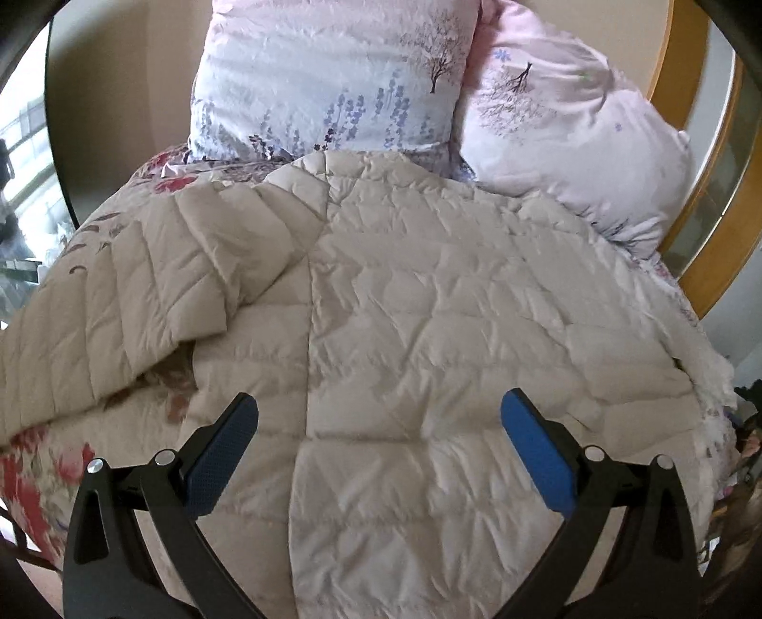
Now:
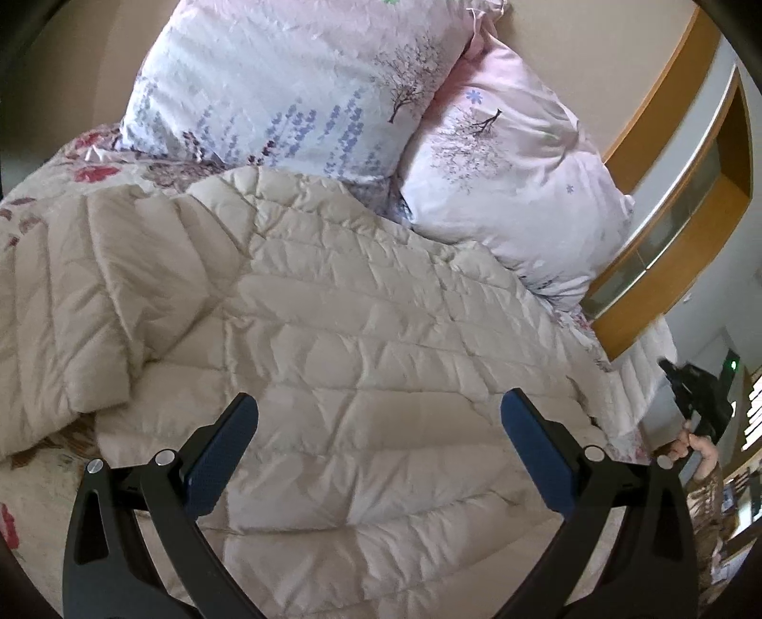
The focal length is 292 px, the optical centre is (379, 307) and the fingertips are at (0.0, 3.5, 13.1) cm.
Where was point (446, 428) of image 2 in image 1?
[519, 349]
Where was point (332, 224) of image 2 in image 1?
[399, 188]
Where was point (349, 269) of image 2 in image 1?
[419, 221]
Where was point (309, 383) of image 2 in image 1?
[387, 310]
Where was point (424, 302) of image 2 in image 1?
[494, 245]
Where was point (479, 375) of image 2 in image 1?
[553, 306]
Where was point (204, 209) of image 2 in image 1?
[282, 190]
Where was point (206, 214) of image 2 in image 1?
[284, 193]
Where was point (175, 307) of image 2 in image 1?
[265, 260]
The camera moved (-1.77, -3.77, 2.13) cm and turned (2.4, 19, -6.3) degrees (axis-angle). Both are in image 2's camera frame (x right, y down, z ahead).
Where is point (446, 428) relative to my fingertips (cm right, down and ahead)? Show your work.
In image 1: (519, 349)
Lens distortion: too large to triangulate
Depth: about 18.5 cm
Right of the camera: about 4.6 cm
Down from the camera: about 8.3 cm
Offset = (right, down, depth) - fingertips = (4.6, 8.3, 18.5) - (0.0, 3.5, 13.1) = (4.6, 4.8, 5.4) cm
Between the fingers? no
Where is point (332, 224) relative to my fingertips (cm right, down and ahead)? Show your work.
In image 1: (399, 188)
Lens distortion: too large to triangulate
Depth: about 26.8 cm
Right of the camera: about -4.5 cm
Down from the camera: about -7.9 cm
Offset = (right, down, depth) - fingertips = (-4.5, -7.9, 26.8) - (0.0, 3.5, 13.1) = (-4.5, -11.4, 13.7) cm
Between the fingers? no
